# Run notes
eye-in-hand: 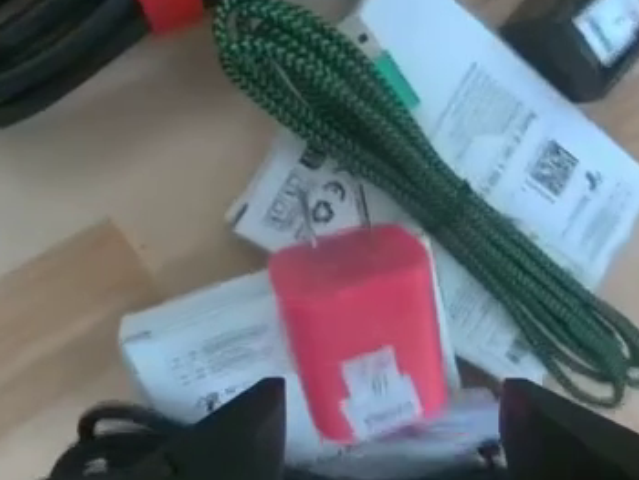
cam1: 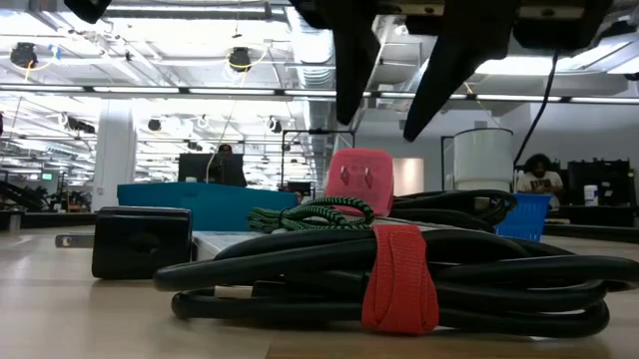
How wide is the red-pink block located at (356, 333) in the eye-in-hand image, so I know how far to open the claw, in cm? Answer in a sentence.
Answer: A gripper closing on the red-pink block located at (356, 333) in the eye-in-hand image needs an opening of about 3.3cm.
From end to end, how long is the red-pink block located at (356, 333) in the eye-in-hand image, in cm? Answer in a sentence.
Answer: In real life, the red-pink block located at (356, 333) in the eye-in-hand image is about 4.7cm long.
